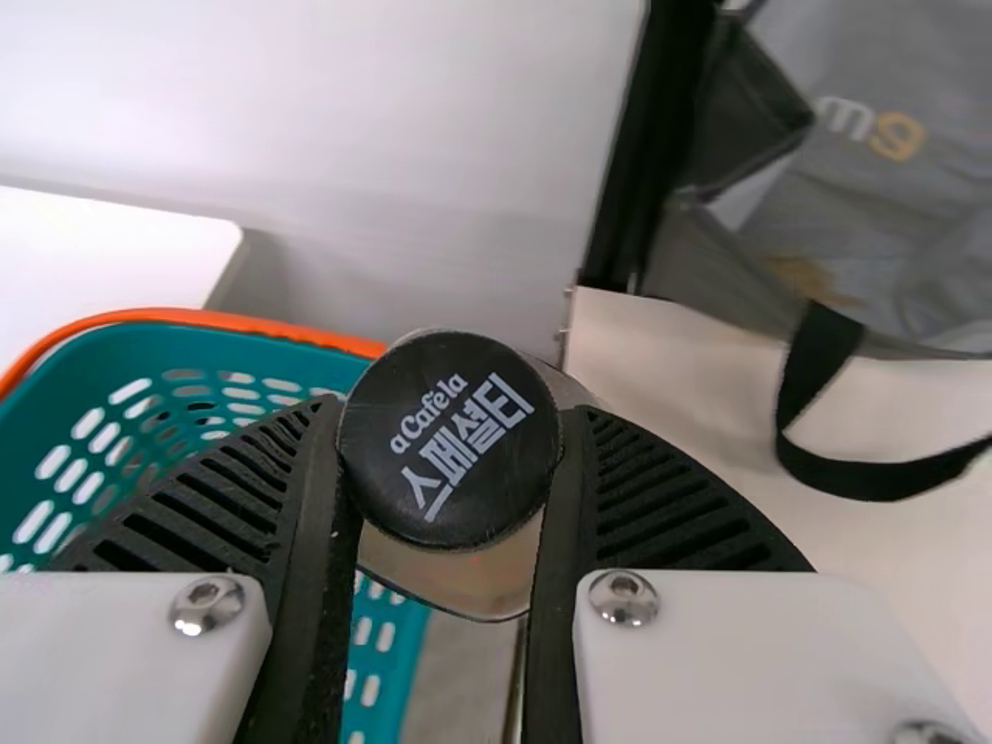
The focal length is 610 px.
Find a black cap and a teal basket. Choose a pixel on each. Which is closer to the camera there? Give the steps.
Black cap: at (450, 437), depth ≈ 10.4 cm
Teal basket: at (87, 433), depth ≈ 37.5 cm
Compare the depths: 10.4 < 37.5
Answer: black cap
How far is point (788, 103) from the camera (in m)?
0.28
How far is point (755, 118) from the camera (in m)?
0.30
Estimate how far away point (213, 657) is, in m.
0.06
